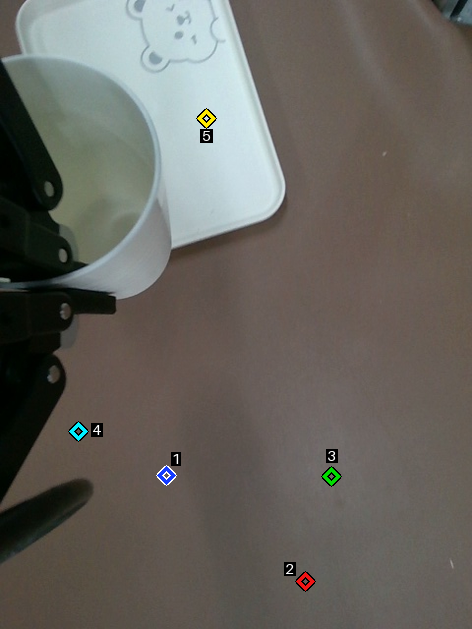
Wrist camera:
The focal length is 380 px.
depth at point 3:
349 millimeters
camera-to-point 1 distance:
361 millimeters
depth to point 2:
345 millimeters
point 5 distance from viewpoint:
379 millimeters
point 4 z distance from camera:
371 millimeters
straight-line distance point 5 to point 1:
353 millimeters
